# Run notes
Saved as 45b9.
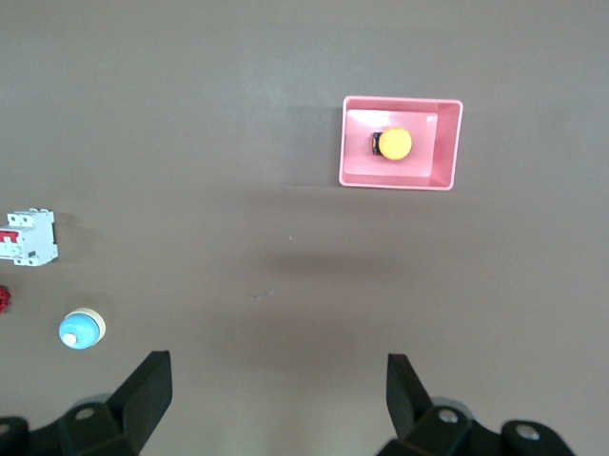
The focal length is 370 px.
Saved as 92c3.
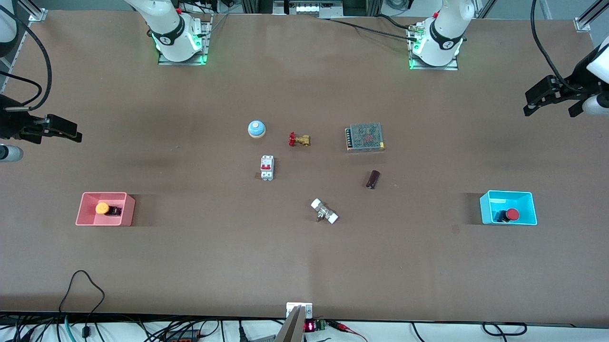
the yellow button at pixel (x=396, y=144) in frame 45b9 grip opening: 40 millimetres.
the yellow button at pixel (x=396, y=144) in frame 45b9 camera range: 442 millimetres.
